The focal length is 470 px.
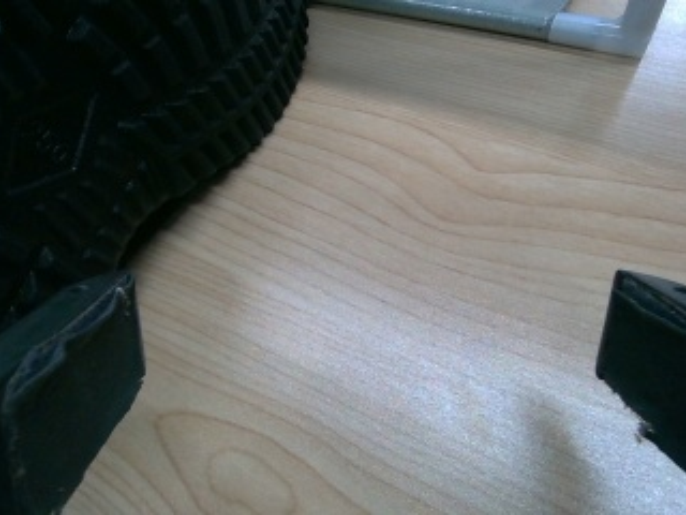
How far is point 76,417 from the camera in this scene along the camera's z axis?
0.065m

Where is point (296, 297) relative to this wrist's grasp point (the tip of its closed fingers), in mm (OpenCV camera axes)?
(-19, 4, 29)

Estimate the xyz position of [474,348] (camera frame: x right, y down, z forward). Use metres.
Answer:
(0.035, 0.025, 0.126)

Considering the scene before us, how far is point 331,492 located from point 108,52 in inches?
4.91

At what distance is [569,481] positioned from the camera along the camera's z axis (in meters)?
0.107

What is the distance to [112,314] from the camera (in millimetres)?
75

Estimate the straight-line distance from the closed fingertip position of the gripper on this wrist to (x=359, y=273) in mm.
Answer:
31

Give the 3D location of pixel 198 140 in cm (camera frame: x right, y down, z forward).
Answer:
(-4.7, -3.8, 15.0)

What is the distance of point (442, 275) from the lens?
0.459 ft

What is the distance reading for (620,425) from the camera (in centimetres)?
11.2

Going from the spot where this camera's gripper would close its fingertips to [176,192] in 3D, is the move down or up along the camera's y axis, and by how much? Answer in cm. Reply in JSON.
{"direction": "up", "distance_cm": 3.0}

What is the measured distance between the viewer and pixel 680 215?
142 mm

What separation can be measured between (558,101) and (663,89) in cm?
3.7

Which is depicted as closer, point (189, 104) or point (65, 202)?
point (65, 202)

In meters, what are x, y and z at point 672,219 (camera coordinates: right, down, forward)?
(0.098, -0.011, 0.141)

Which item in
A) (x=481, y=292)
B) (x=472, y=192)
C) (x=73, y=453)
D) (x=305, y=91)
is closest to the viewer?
(x=73, y=453)

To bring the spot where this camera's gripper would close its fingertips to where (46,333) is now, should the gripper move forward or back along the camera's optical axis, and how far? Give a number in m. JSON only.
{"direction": "back", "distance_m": 0.049}

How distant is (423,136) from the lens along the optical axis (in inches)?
6.78

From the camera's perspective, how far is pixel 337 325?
5.31 inches

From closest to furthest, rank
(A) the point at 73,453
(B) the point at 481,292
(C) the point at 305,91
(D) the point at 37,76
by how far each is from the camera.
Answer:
(A) the point at 73,453
(D) the point at 37,76
(B) the point at 481,292
(C) the point at 305,91

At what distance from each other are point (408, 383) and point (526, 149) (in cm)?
9.3

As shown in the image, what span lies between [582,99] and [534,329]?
9.6cm

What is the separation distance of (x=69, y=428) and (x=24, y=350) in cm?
1.3

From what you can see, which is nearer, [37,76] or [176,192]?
[37,76]

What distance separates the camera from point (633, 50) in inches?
7.11
